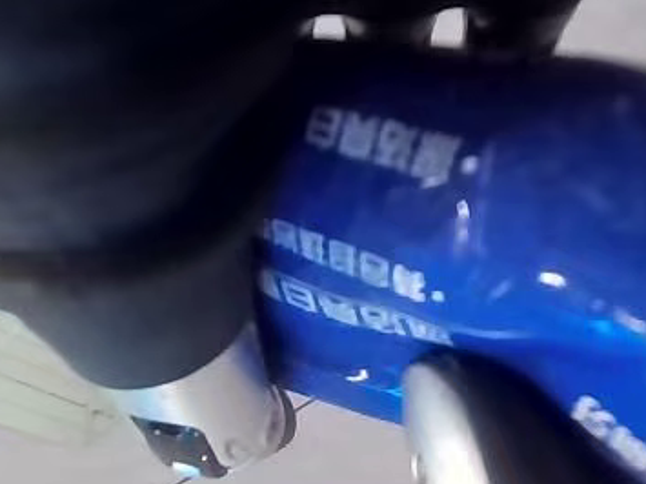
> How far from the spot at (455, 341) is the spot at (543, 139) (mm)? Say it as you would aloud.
twenty-eight millimetres
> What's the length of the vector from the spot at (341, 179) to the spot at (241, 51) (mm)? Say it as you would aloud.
twenty-two millimetres
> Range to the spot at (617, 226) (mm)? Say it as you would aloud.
sixty-nine millimetres
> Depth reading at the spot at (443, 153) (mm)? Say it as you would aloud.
seventy-five millimetres
